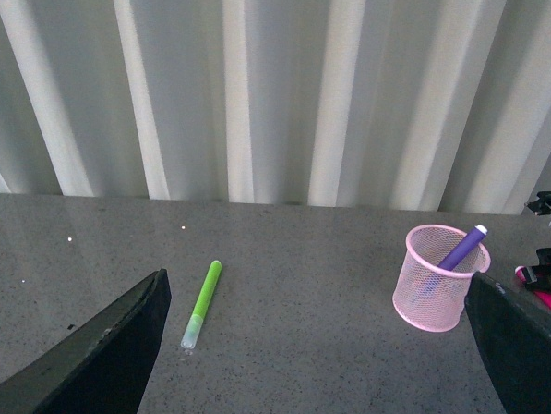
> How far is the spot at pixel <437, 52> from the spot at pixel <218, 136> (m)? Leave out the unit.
0.371
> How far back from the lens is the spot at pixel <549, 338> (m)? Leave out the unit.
0.071
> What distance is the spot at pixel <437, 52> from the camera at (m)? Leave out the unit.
0.533
